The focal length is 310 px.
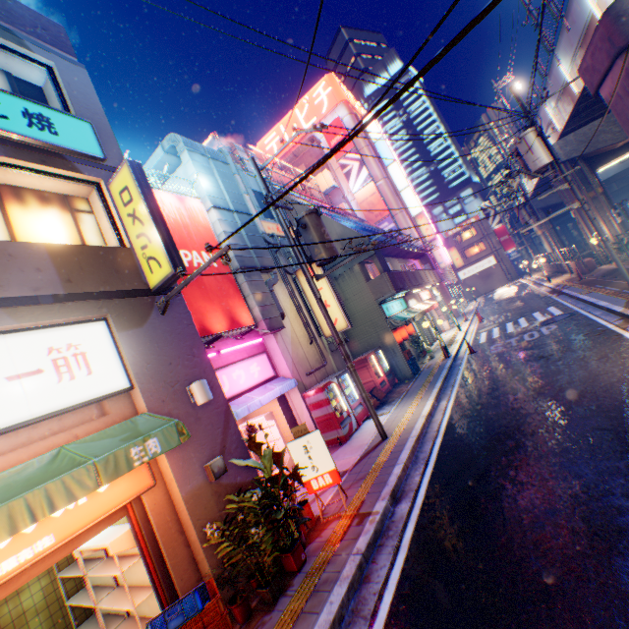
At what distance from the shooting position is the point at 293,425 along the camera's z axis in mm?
11383

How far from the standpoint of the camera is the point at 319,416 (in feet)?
36.8

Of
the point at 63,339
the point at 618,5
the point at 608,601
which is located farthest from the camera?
the point at 618,5

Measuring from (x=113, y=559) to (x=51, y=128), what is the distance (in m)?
7.98

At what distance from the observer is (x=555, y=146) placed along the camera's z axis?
2184 centimetres

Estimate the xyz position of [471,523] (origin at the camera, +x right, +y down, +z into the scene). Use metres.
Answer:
(2.46, 3.28, 4.94)

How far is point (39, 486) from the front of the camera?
11.2ft

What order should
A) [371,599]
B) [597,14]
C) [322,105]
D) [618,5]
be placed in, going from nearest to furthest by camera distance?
[371,599], [618,5], [597,14], [322,105]

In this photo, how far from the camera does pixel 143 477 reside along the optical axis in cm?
505

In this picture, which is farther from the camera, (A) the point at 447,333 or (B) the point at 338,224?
(A) the point at 447,333

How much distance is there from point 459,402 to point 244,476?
7.30 metres

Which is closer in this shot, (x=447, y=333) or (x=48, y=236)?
(x=48, y=236)

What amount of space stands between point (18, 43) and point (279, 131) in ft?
133

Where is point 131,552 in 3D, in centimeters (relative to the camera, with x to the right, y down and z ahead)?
(-305, 396, 523)

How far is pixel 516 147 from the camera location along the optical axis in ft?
44.0

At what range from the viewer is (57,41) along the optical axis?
23.6 feet

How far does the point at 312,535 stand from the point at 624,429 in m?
5.95

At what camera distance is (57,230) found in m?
6.04

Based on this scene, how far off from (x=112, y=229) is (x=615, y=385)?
1138 cm

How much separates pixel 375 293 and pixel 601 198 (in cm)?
1847

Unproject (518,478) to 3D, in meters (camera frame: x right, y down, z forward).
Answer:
(3.53, 2.83, 5.45)

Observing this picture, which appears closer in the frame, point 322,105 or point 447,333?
point 447,333

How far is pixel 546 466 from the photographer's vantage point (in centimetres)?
541
